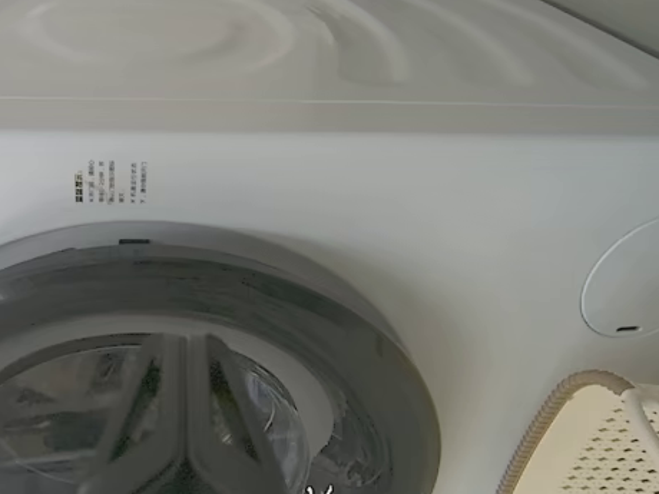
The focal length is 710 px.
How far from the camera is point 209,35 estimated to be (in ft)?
1.80

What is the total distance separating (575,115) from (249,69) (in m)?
0.21

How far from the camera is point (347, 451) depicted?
0.54 metres

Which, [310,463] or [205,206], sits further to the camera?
[310,463]

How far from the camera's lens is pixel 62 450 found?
53.0 cm

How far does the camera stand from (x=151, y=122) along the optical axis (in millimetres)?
404

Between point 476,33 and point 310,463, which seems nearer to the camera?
point 310,463

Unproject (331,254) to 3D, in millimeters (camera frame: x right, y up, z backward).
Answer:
(1, -5, -471)

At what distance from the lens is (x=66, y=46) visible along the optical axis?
494mm

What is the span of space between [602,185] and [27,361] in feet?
1.27

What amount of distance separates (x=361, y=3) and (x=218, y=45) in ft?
0.66

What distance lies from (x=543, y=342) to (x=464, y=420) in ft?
0.29

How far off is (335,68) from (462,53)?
0.12 metres

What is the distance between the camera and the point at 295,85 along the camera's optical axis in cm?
47.8

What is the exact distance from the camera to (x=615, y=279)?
0.53 metres

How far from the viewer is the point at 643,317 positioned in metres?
0.56

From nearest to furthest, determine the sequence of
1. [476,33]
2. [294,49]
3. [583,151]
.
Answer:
1. [583,151]
2. [294,49]
3. [476,33]

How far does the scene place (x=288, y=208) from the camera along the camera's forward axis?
0.44 meters

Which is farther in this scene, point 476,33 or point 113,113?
point 476,33

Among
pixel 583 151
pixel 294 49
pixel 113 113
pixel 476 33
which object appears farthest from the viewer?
pixel 476 33

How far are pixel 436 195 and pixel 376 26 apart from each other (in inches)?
8.78

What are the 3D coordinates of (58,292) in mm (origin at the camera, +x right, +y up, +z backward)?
(-157, -28, -389)

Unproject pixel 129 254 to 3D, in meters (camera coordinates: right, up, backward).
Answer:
(-0.115, -0.005, -0.394)
